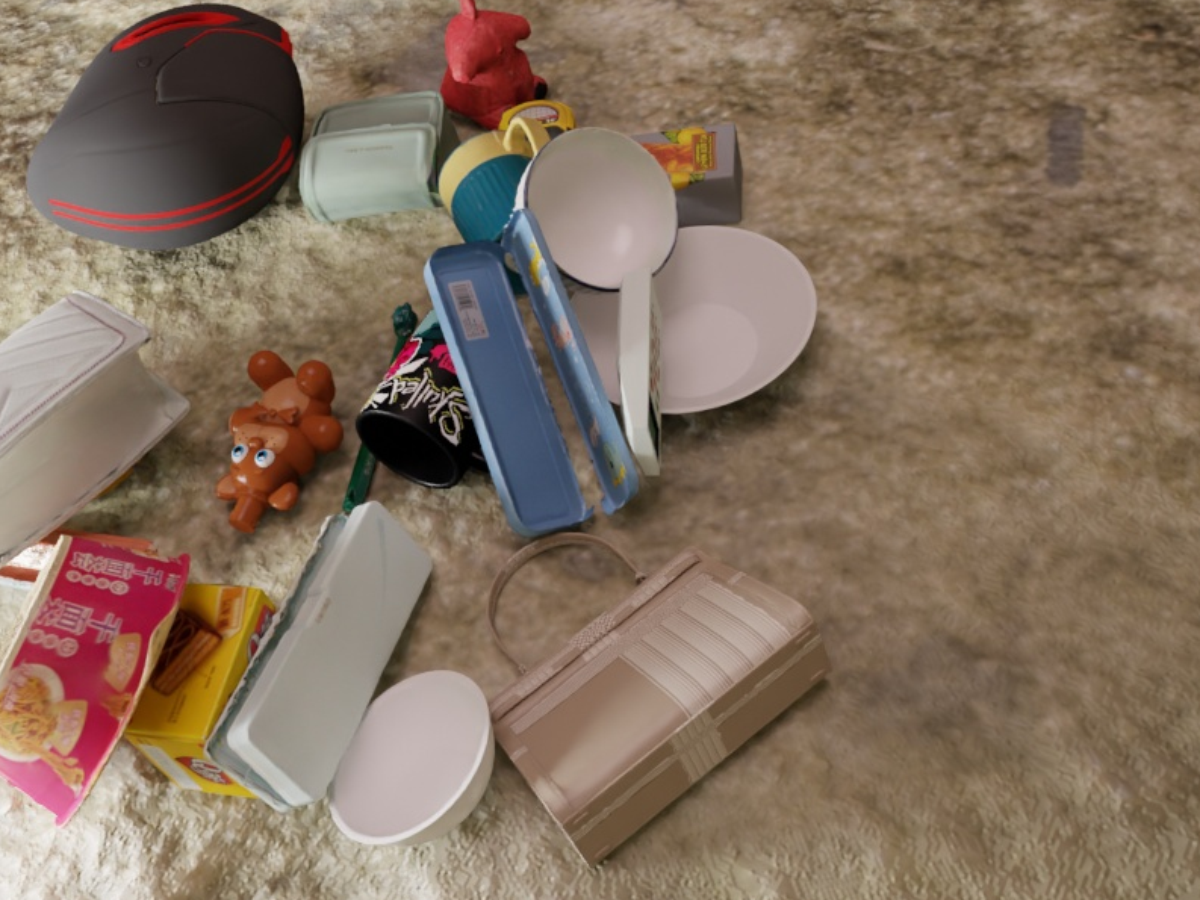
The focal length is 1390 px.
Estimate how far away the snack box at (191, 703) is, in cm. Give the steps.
Opposite edges: (211, 583), (187, 790)
Actual span ≈ 12.8 cm
Span in the image = √((211 − 187)² + (790 − 583)²) = 208 px
Depth = focal length × actual span / span in the image = 1390 × 12.8 / 208 = 85.5 cm
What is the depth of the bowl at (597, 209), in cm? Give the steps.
Opposite edges: (599, 127), (600, 290)
Actual span ≈ 11.5 cm
Span in the image = √((600 − 599)² + (290 − 127)²) = 163 px
Depth = focal length × actual span / span in the image = 1390 × 11.5 / 163 = 98.1 cm
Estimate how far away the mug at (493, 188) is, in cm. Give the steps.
Opposite edges: (528, 118), (466, 242)
Actual span ≈ 10.5 cm
Span in the image = √((528 − 466)² + (242 − 118)²) = 139 px
Depth = focal length × actual span / span in the image = 1390 × 10.5 / 139 = 105.0 cm
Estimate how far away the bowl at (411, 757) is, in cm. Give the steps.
Opposite edges: (412, 675), (412, 844)
Actual span ≈ 9.7 cm
Span in the image = 844 − 675 = 169 px
Depth = focal length × actual span / span in the image = 1390 × 9.7 / 169 = 79.8 cm
